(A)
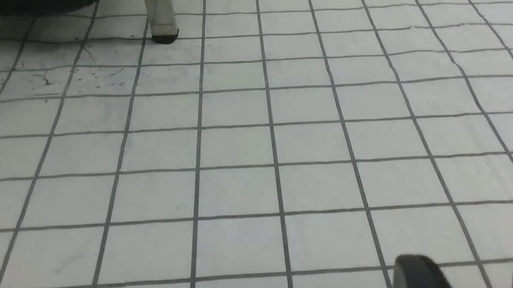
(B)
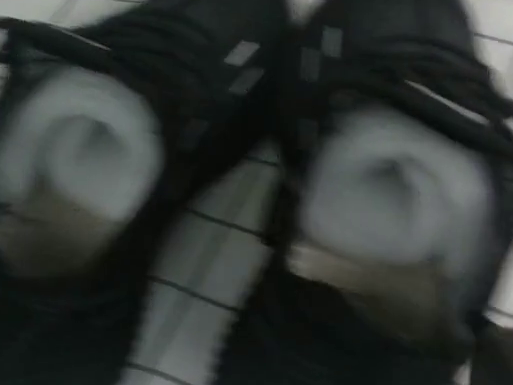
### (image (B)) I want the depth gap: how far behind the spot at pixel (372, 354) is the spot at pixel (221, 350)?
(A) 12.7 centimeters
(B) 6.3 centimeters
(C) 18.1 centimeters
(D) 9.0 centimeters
B

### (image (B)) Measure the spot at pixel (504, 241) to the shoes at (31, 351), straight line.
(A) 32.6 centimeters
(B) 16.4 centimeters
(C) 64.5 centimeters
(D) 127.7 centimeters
B

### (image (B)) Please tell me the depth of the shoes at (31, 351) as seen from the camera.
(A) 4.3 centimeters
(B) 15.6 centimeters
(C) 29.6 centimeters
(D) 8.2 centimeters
C

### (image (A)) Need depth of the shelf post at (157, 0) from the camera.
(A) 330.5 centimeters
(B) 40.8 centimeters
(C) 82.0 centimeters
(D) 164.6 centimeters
B

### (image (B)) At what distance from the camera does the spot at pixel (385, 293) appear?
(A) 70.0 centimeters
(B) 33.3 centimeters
B

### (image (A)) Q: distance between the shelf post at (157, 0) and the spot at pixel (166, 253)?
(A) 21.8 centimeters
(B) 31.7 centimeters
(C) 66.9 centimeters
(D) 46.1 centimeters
A

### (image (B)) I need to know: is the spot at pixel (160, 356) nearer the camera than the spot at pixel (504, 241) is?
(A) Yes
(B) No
B

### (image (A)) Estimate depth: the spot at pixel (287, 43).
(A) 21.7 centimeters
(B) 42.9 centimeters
B

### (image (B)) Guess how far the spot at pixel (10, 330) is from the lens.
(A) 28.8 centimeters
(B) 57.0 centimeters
A

